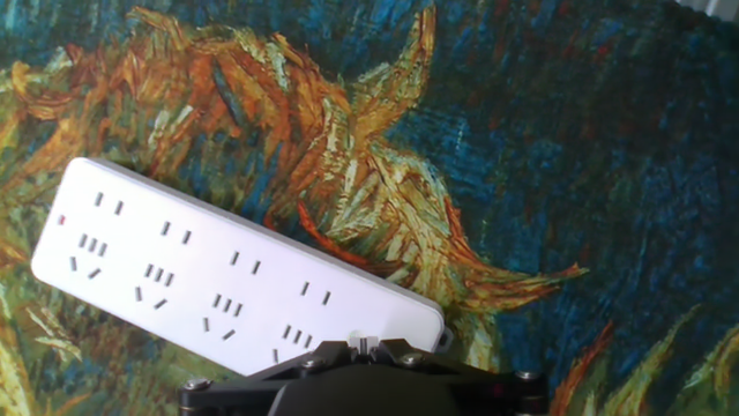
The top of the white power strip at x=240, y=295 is 3.1 centimeters above the table.
